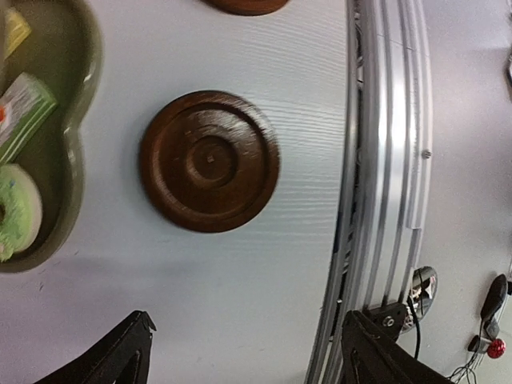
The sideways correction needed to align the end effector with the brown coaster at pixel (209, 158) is 1.2 inches left.
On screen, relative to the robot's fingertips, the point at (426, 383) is lower.
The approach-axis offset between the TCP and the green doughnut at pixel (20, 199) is 2.5 inches.
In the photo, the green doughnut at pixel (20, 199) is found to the left of the gripper.
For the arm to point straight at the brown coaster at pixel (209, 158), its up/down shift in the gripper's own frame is 0.8 inches up.
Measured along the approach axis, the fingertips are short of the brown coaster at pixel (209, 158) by 5.3 inches.
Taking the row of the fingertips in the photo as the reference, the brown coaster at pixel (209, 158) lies above it.
